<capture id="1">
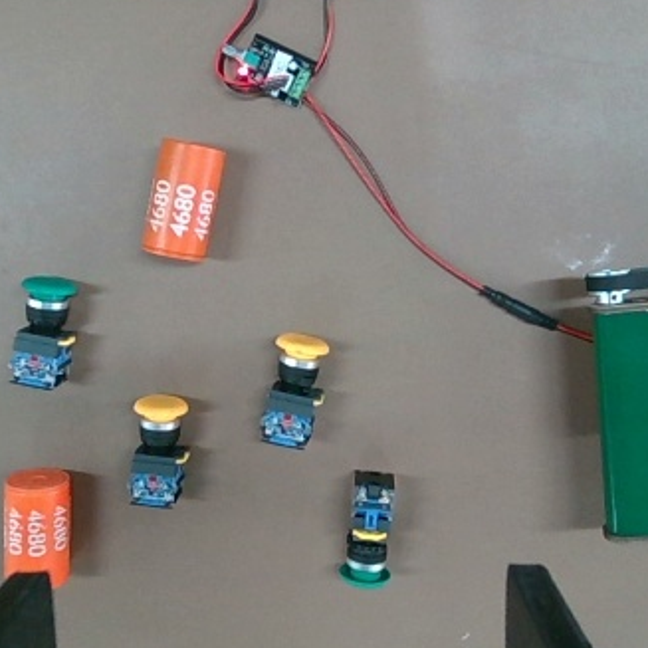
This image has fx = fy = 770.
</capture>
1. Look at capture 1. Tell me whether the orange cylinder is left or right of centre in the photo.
Left.
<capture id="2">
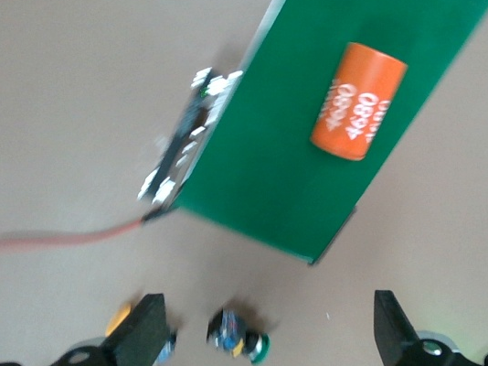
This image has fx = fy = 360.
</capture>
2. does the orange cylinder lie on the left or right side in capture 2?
Right.
